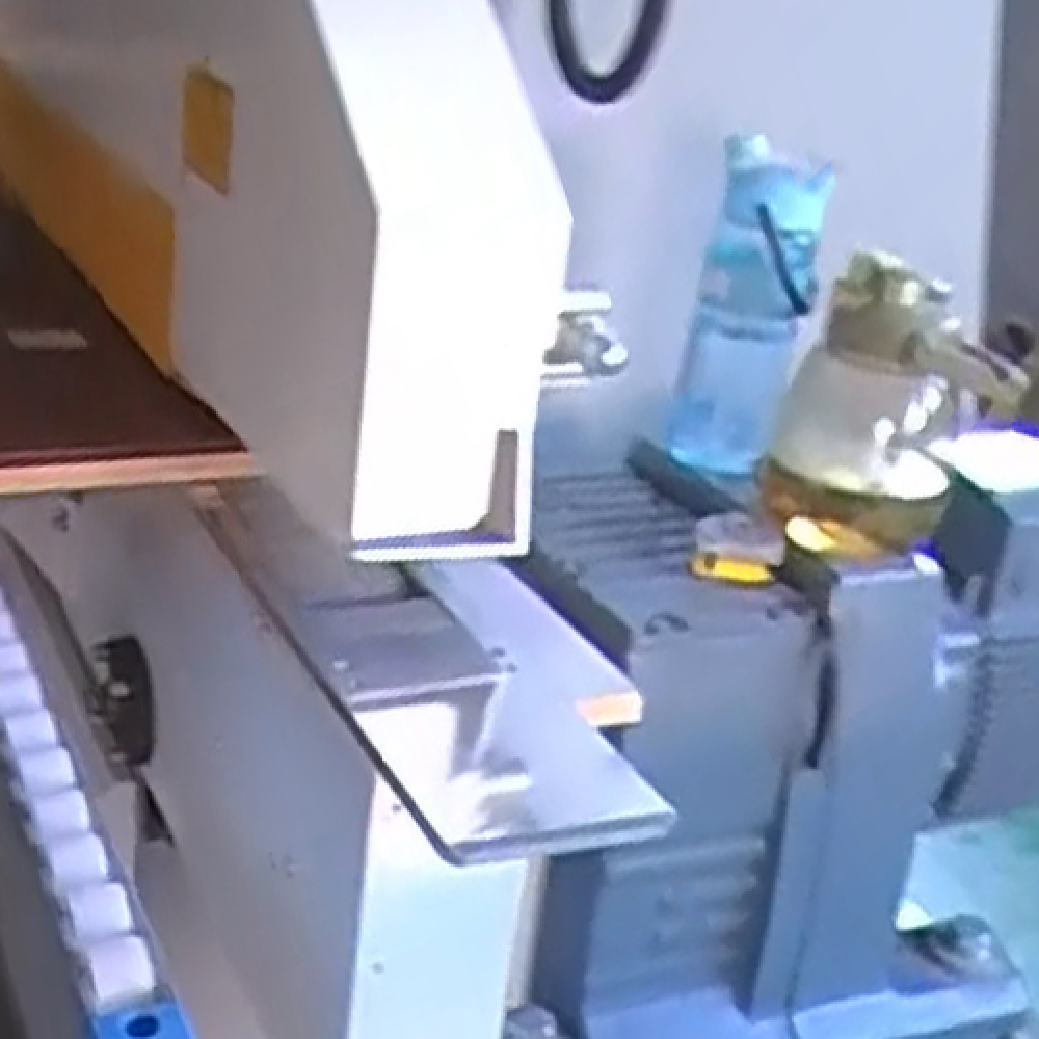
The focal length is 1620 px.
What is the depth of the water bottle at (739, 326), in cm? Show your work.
Opposite edges: (784, 153), (714, 475)
Real size ≈ 23.2 cm
Size in pixels = √((784 − 714)² + (475 − 153)²) = 330 px
Distance from the camera = focal length × real size / size in pixels = 1620 × 23.2 / 330 = 113.9 cm
